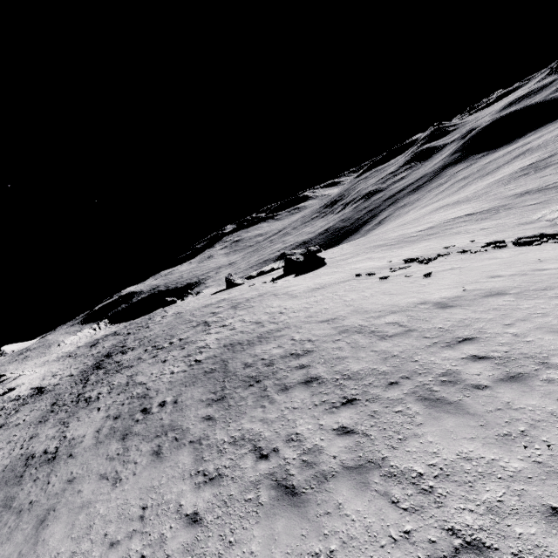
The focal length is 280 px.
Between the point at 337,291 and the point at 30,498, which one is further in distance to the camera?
the point at 337,291

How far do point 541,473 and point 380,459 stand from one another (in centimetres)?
262

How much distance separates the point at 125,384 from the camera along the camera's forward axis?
19.5m

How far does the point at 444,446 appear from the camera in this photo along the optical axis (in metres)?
5.60

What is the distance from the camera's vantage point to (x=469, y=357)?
7.74 m

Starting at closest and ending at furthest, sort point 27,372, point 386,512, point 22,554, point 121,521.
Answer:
point 386,512 → point 121,521 → point 22,554 → point 27,372

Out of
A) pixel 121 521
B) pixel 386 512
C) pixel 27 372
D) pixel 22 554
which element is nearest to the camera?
pixel 386 512

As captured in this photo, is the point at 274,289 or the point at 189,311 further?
the point at 189,311

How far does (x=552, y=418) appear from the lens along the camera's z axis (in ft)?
17.3

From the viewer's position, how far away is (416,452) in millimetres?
5742

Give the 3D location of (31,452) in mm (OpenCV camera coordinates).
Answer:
(-14327, 10032, 16172)

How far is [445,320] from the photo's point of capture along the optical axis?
1023 centimetres

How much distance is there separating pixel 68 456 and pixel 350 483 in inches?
563

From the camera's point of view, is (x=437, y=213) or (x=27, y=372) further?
(x=437, y=213)

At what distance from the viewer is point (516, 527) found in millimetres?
3994

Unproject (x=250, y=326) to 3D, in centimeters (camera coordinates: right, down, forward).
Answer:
(-194, 325, 1909)

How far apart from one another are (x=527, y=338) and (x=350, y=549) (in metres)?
6.96

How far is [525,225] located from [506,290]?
22619 millimetres

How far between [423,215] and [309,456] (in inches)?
2546

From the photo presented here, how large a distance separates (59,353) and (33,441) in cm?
4799

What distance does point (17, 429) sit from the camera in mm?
22578

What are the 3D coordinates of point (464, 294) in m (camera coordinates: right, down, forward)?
(8.10, 0.67, 12.20)

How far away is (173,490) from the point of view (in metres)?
7.79
